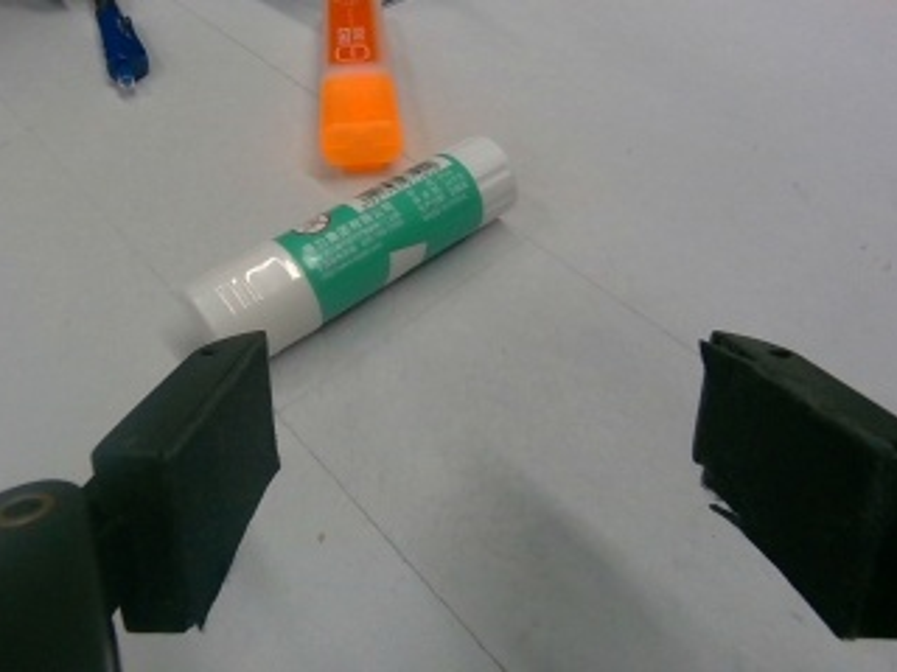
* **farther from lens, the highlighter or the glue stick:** highlighter
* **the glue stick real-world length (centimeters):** 10
